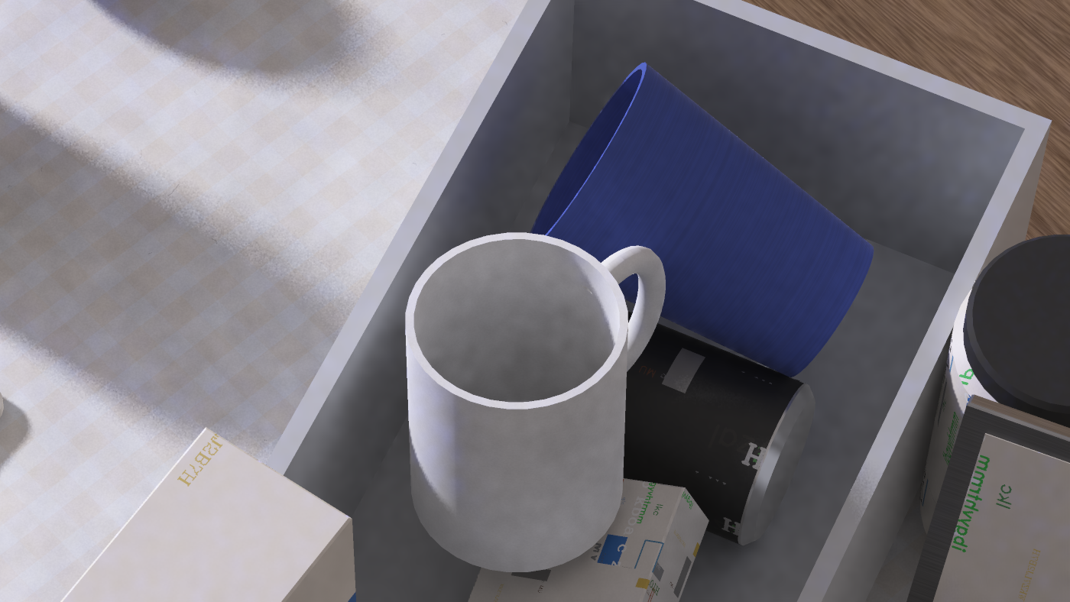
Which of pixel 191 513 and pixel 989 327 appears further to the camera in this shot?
pixel 989 327

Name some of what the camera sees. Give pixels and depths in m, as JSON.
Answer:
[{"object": "mug", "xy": [523, 350], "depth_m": 1.539}]

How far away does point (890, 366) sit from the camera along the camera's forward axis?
5.388 ft

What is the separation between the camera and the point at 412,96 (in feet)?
5.600

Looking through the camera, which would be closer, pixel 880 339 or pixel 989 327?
pixel 989 327

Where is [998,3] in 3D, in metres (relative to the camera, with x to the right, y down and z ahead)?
(0.319, -0.205, 2.874)

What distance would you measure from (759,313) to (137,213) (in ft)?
0.911

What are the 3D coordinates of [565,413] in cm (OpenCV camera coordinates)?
(1.0, 3.9, 144.9)

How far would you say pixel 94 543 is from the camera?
160.1 cm

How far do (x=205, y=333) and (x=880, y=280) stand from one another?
268 mm

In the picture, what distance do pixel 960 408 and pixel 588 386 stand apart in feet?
0.484

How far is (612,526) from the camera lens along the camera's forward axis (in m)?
1.536

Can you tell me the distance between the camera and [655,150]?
1.530 meters

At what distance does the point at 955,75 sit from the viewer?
2844 millimetres

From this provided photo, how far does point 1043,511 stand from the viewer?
1448 mm

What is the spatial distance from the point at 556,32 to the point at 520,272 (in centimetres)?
14.8

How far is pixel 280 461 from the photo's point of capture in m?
1.484

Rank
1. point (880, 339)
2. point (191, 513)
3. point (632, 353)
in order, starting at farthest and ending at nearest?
point (880, 339) → point (632, 353) → point (191, 513)
